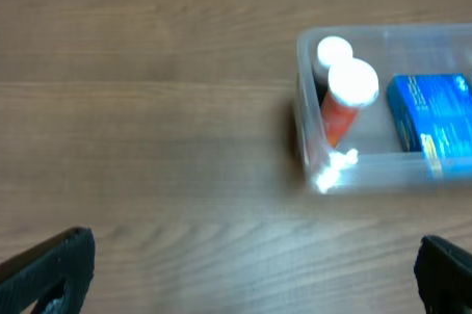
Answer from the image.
How far are the pincers' tips from the white cap located at 352,75? Answer in millimetres. Digits only.

167

can u tell if the container located at 367,166 is left or right of gripper

right

Teleop check — nudging the hand 400 millimeters forward, would it still be short of the blue box located at 441,122?

No

please estimate depth for the container located at 367,166
Answer in millimetres. Digits only.

249

Estimate how far the blue box located at 441,122 sits to the left or right of the gripper tips. Answer in millimetres. Digits only. Positive means right.

+191

